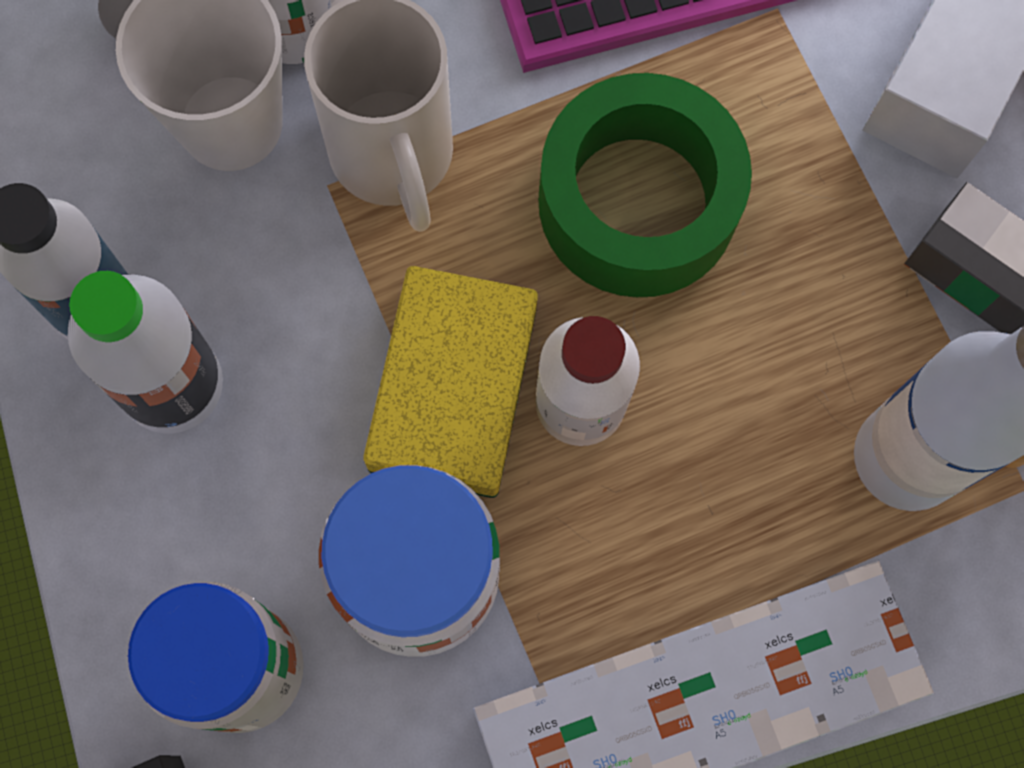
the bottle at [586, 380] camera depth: 0.711m
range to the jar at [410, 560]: 0.693m
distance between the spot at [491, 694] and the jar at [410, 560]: 0.120m
